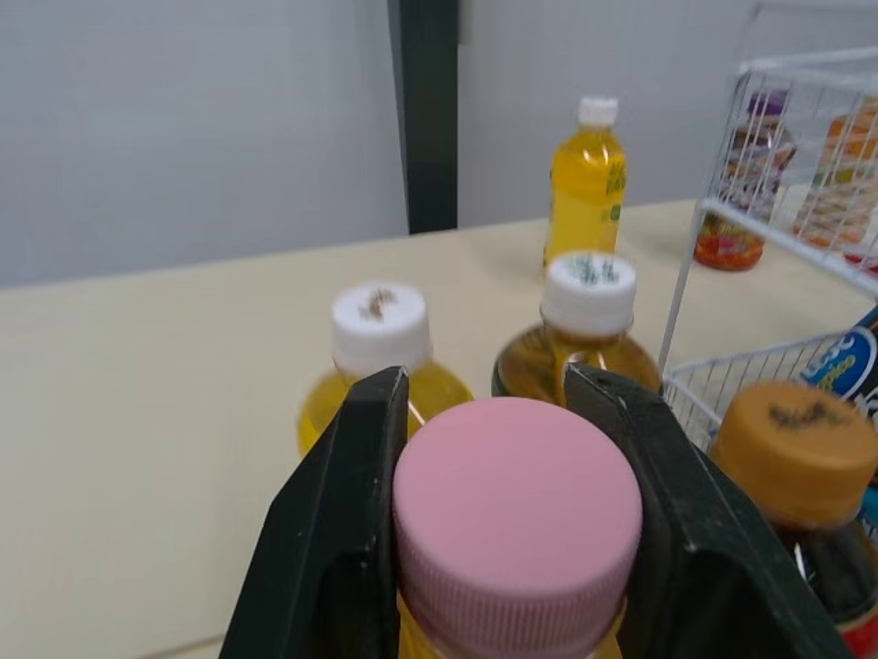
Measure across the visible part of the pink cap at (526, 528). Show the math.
Physical span ≈ 2.9 cm
Edges: (397, 528), (641, 528)
Span in the image = 641 - 397 = 244 px
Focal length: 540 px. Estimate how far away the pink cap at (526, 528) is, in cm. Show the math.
Depth = focal length × physical span / span in the image = 540 × 2.9 / 244 = 6.4 cm
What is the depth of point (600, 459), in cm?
7.1
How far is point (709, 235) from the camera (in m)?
0.500
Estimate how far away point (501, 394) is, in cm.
17.8
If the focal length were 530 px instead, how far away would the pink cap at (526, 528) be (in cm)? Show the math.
Depth = focal length × physical span / span in the image = 530 × 2.9 / 244 = 6.3 cm
